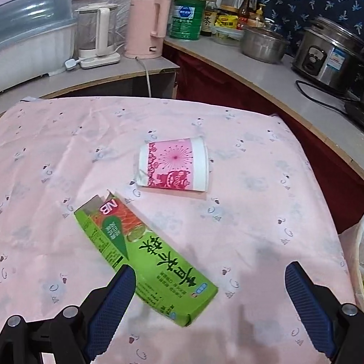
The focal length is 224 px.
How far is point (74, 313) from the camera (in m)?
0.067
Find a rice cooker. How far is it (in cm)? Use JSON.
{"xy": [328, 55], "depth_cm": 54.2}
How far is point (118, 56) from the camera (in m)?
0.573
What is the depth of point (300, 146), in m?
0.417
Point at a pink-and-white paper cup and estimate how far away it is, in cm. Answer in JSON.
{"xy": [174, 166], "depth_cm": 25.4}
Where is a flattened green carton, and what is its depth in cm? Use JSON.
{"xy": [146, 258], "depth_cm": 19.6}
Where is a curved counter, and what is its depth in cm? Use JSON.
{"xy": [276, 79], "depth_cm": 56.0}
